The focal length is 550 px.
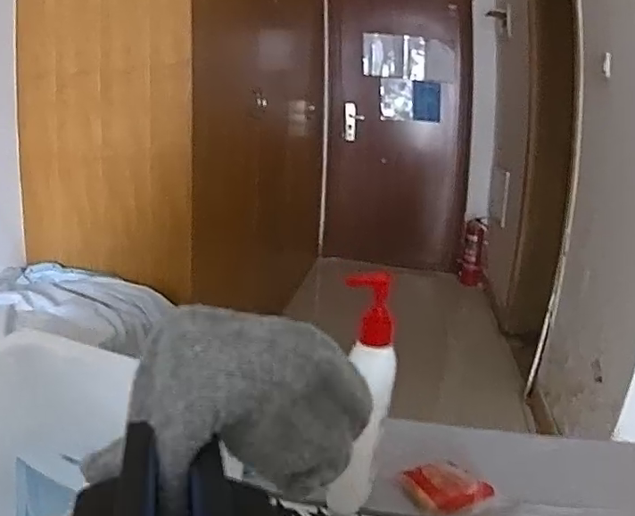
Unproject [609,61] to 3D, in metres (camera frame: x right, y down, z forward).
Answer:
(1.006, -0.642, 1.546)

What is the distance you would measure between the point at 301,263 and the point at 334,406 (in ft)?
10.535

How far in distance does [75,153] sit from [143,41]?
1.306 feet

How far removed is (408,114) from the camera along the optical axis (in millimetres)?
3736

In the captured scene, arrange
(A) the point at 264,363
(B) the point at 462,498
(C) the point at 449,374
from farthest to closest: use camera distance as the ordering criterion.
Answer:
(C) the point at 449,374
(B) the point at 462,498
(A) the point at 264,363

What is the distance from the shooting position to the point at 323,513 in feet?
1.396

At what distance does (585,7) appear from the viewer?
5.638 feet

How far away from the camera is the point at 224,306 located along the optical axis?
187.8 centimetres

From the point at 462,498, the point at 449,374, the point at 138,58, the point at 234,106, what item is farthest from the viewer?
the point at 449,374

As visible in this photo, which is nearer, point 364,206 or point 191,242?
point 191,242

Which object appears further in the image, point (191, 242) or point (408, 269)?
point (408, 269)

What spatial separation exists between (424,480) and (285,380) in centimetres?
38.6

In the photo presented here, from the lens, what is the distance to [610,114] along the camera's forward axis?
158.4 centimetres

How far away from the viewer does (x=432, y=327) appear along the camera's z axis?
2914 millimetres

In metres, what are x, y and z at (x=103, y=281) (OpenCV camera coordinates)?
(-0.620, 0.065, 1.510)

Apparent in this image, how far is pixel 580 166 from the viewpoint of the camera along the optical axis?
6.222 ft

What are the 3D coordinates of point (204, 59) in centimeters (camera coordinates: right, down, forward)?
(-29.8, -57.4, 147.9)

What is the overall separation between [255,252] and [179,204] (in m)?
0.777

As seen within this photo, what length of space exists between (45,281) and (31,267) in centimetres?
11.1

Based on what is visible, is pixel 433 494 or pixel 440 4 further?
pixel 440 4

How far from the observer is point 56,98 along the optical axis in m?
1.453

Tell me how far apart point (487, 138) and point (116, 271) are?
9.629 ft

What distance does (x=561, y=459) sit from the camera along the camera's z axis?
0.521 metres
